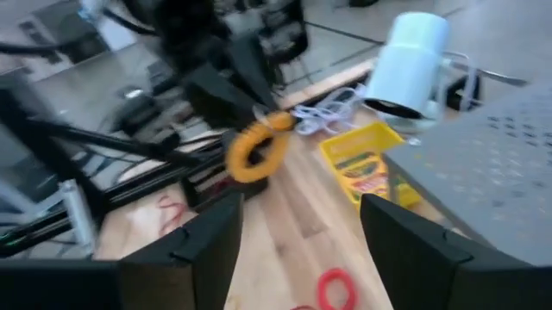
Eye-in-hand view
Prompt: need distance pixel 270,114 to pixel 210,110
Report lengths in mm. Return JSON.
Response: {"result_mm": 58}

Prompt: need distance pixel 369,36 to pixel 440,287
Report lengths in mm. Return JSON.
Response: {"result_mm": 3376}

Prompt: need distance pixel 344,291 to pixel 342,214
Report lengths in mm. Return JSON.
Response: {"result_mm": 115}

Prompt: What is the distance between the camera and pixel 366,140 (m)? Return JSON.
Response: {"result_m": 0.473}

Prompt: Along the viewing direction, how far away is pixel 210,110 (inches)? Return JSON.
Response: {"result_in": 8.7}

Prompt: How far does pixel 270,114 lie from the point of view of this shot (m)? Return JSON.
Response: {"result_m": 0.188}

